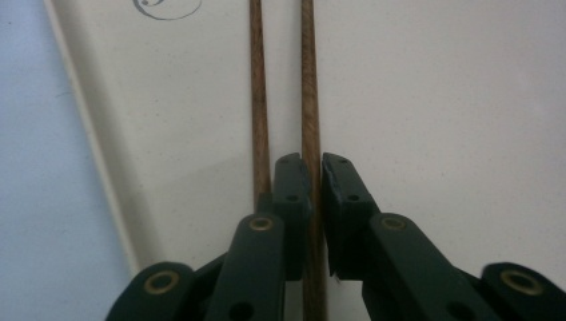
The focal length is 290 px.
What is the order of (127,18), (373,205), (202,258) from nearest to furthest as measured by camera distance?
(373,205), (202,258), (127,18)

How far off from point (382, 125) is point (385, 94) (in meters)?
0.017

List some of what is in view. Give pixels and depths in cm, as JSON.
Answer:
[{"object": "tray", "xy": [433, 100], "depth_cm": 14.7}]

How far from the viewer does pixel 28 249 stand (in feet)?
0.294

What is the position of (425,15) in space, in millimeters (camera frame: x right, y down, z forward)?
(82, -84, 167)

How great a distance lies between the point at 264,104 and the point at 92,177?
69mm

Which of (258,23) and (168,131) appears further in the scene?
(258,23)

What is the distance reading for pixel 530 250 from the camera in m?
0.133

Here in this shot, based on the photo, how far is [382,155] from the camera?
0.130 metres

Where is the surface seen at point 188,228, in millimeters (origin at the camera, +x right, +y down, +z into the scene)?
(-33, 24, 102)

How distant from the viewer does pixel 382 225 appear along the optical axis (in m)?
0.071

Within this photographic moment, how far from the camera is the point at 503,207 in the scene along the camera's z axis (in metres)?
0.137

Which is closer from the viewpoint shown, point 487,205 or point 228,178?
point 228,178

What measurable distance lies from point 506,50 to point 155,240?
21.6 cm

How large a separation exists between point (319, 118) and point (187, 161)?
0.058 m

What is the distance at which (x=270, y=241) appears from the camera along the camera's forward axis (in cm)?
6.5

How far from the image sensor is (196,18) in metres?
0.130

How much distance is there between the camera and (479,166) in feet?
0.463
